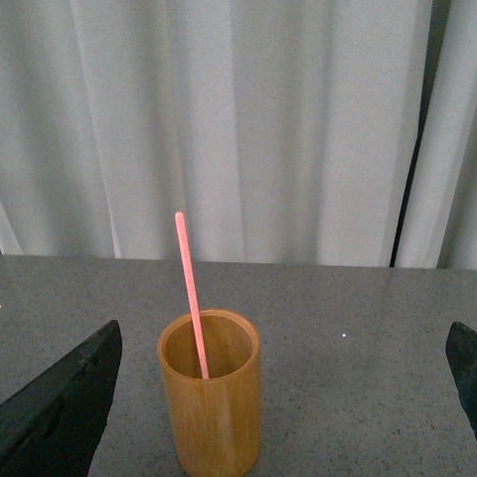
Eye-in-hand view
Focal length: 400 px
**What lateral offset separates the pink stick @ [198, 322] from the gripper's fingertips? Give it in meters.**
0.047 m left

**Where along the depth axis is the pink stick @ [198, 322], counting from the camera? Give it in meters.**
0.332 m

**Distance, please: fingertips to the orange-brown wooden cylindrical holder @ [216, 411]. Give it in meters.**
0.218 m

